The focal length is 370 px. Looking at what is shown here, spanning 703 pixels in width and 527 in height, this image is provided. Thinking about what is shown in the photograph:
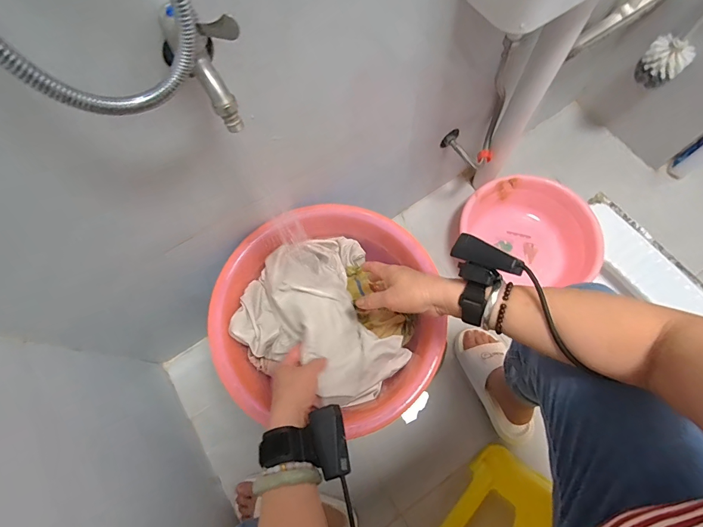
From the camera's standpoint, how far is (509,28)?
1.418ft

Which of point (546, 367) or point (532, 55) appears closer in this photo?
point (546, 367)

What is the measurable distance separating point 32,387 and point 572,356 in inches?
25.14

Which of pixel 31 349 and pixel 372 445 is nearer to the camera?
pixel 31 349

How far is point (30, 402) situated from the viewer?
0.467 m

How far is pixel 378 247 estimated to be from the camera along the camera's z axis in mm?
629

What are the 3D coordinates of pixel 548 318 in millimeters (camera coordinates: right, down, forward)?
(187, 52, 352)

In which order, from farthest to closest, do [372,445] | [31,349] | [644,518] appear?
[372,445], [31,349], [644,518]

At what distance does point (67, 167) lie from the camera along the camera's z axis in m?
0.350

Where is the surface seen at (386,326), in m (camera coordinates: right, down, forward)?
(0.054, 0.098, 0.579)

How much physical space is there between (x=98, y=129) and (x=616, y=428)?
0.578m

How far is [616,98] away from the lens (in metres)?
0.967

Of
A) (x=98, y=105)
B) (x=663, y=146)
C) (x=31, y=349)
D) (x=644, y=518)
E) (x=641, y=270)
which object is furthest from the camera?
(x=663, y=146)

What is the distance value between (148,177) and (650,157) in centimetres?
123.6

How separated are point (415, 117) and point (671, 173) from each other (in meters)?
0.747

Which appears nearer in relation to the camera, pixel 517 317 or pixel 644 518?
pixel 644 518

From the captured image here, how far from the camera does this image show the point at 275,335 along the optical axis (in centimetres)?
56.1

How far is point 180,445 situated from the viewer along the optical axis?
2.185 feet

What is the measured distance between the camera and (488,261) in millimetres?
379

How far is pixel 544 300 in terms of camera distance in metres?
0.354

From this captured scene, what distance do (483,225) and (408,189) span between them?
0.226 meters

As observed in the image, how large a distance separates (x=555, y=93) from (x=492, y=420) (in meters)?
0.871

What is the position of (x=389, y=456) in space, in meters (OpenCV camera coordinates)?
(0.077, 0.392, 0.754)
